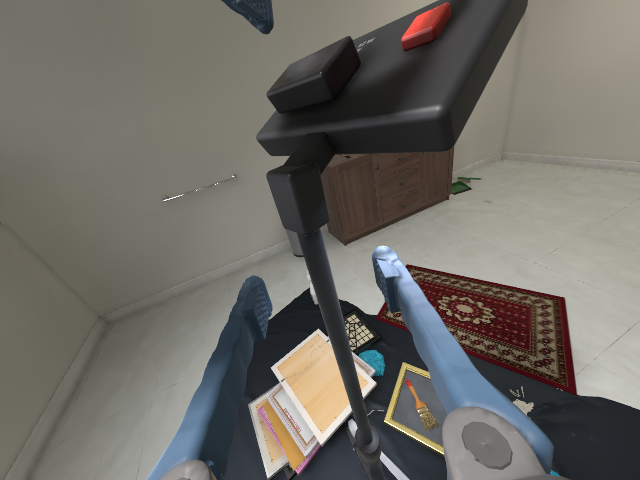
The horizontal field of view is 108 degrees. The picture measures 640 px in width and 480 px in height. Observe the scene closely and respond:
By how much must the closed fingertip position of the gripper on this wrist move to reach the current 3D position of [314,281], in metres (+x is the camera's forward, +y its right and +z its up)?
(0.017, -0.005, -0.003)

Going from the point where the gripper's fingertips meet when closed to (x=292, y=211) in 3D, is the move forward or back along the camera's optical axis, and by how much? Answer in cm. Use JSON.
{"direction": "back", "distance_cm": 2.2}

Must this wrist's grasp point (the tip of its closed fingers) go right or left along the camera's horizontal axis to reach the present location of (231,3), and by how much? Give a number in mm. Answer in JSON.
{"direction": "left", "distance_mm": 68}

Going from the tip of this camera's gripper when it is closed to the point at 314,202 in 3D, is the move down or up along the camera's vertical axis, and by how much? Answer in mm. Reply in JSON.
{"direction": "up", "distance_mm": 56}

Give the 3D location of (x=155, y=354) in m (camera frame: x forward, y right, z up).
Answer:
(1.660, -1.178, -0.820)

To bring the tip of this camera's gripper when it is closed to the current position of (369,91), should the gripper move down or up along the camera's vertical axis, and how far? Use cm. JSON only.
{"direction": "up", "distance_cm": 12.1}

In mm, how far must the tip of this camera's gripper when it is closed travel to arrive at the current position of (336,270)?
1862

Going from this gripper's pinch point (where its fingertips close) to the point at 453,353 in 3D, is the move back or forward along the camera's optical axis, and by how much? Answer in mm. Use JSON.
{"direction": "back", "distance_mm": 94}

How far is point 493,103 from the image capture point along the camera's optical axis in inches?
113.95

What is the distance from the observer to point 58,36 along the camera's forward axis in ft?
4.45

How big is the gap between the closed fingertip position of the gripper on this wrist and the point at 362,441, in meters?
0.34

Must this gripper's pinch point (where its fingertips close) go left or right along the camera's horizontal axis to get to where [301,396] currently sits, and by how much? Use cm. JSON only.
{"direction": "left", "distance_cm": 8.8}

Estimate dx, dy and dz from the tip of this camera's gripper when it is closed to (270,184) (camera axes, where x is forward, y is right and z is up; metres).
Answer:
(-0.019, -0.034, 0.068)

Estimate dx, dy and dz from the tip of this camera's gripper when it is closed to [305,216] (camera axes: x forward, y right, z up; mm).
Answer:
(-23, -10, 46)

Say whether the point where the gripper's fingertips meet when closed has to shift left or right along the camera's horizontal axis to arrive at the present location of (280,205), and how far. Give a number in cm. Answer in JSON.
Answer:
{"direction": "left", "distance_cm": 2.8}

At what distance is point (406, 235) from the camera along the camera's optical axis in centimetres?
223.4

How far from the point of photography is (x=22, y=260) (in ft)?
5.24

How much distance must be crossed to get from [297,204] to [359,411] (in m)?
0.30
